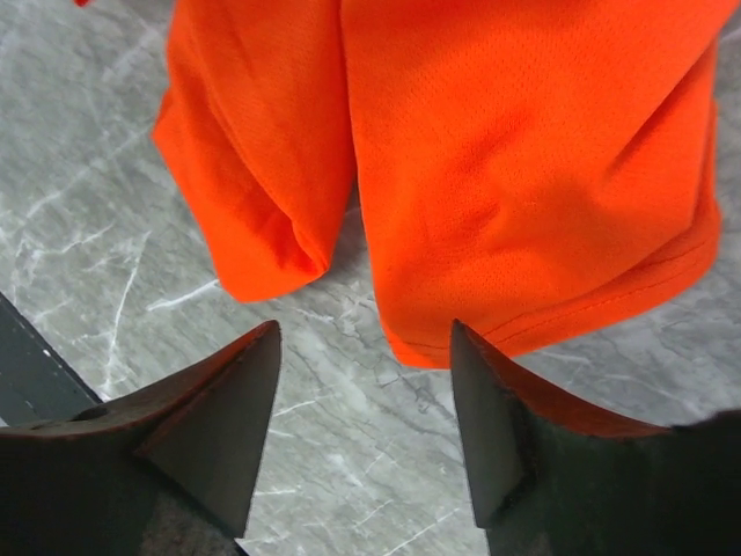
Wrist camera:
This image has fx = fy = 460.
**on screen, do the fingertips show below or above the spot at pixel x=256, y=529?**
Above

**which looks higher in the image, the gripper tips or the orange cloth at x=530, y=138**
The orange cloth at x=530, y=138

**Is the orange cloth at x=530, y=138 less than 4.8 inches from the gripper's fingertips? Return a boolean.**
True

